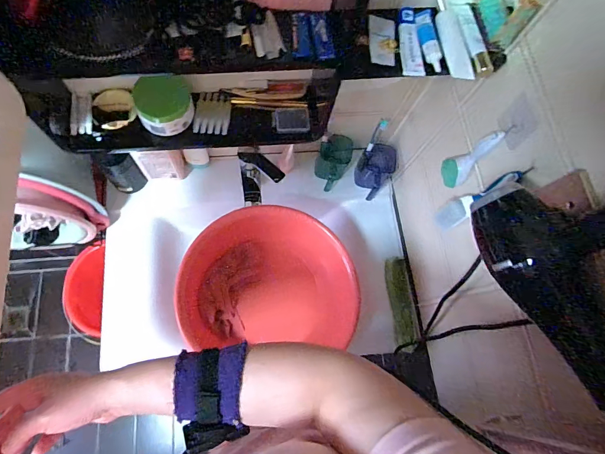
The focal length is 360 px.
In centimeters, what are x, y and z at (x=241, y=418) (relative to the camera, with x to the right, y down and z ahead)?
(-6.2, 19.0, 35.7)

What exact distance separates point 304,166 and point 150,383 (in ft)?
2.125

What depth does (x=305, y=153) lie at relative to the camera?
34.97 inches

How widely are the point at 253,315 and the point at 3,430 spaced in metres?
0.516

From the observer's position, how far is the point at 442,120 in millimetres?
719

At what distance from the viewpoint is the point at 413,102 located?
0.799 meters

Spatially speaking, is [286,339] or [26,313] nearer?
[286,339]

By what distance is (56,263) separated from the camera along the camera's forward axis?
1699 millimetres

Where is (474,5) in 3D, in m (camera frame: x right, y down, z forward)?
(0.242, -0.316, 0.546)

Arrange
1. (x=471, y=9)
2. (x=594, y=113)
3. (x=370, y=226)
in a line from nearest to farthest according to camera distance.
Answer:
1. (x=594, y=113)
2. (x=471, y=9)
3. (x=370, y=226)

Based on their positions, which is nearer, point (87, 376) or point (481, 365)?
point (87, 376)

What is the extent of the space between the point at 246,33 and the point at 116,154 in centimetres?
44.0

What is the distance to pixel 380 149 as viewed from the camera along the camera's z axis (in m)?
0.861

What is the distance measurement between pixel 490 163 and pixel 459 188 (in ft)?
0.260

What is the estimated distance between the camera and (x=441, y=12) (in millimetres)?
534

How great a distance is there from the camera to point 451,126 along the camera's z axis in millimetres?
691

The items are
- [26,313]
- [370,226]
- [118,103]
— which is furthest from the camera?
[26,313]

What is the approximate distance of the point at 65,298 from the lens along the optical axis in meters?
1.289

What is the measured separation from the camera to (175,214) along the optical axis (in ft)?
3.044

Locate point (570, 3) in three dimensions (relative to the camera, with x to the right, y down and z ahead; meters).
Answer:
(0.300, -0.253, 0.446)

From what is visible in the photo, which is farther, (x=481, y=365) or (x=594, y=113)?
(x=481, y=365)

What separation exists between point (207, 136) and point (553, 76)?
1.636 feet

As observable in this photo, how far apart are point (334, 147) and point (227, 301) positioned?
440mm
